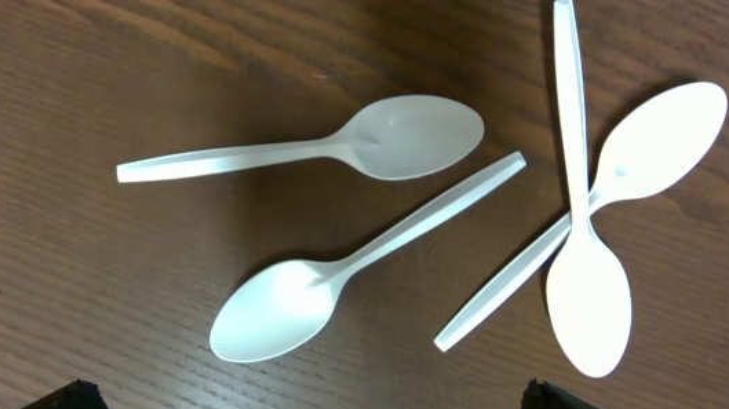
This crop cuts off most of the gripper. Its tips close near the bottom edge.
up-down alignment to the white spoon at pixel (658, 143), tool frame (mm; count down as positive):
-26
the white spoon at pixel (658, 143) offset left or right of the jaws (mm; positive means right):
161
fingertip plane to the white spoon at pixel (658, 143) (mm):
133
